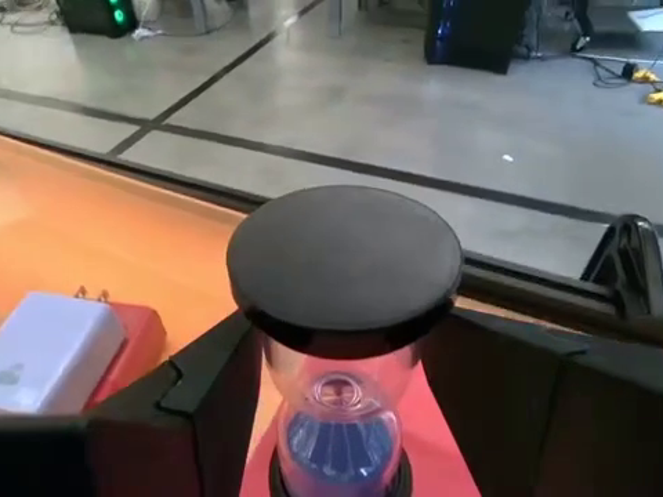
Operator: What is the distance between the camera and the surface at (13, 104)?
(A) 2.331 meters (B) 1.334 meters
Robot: (A) 2.331 meters
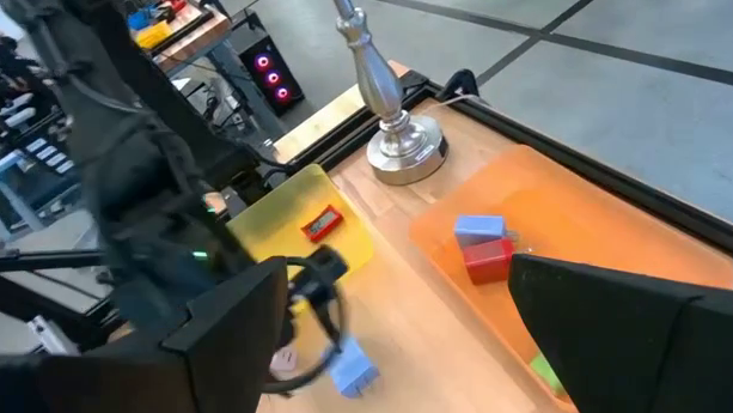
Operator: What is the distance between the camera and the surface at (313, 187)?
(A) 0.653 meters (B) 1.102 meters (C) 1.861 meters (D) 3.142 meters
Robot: (A) 0.653 meters
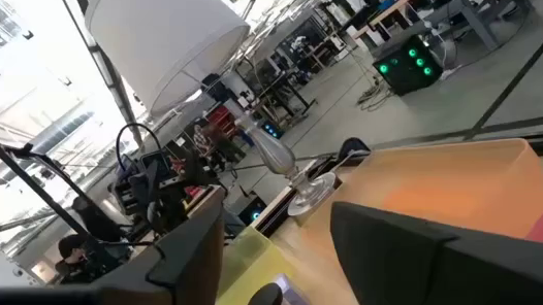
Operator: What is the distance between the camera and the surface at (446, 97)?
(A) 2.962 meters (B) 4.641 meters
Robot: (A) 2.962 meters
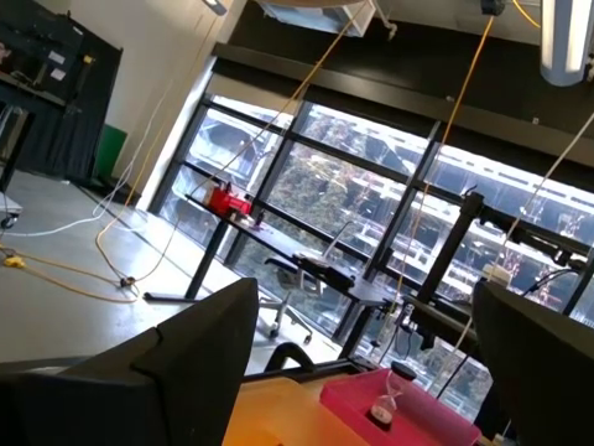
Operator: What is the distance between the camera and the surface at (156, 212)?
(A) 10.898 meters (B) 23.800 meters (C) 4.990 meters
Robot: (C) 4.990 meters
